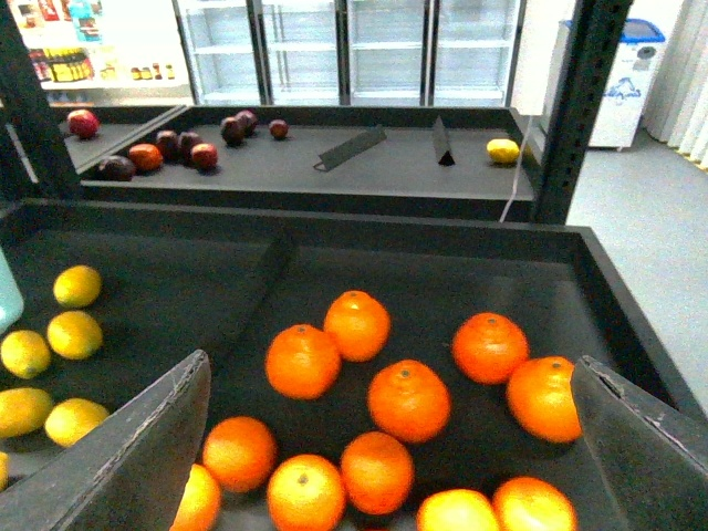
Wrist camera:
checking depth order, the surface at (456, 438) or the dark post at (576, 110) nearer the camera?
the surface at (456, 438)

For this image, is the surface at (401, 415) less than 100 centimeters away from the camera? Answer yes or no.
yes

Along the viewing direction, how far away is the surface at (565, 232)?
~80.7 centimeters

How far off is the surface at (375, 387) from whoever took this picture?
~51.9 centimeters

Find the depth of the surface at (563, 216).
~87.0 centimeters

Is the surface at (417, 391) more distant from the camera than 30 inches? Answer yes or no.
no

